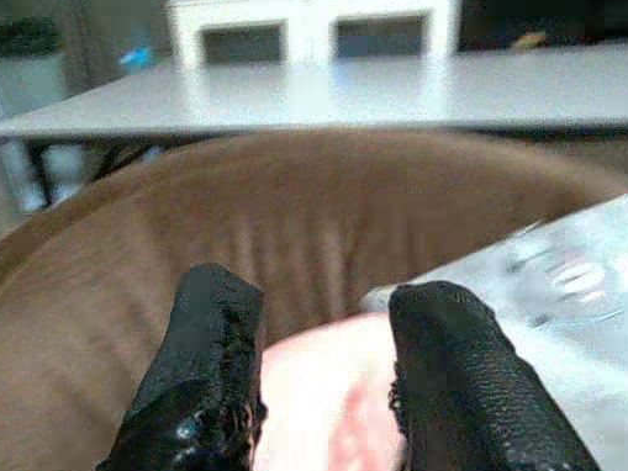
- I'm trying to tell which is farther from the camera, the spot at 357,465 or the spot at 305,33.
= spot at 305,33
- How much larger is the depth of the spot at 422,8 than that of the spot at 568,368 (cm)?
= 89.2
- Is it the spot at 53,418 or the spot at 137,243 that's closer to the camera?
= spot at 53,418
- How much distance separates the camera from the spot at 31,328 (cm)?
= 46.4
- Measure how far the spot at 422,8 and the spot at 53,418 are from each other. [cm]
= 113.5
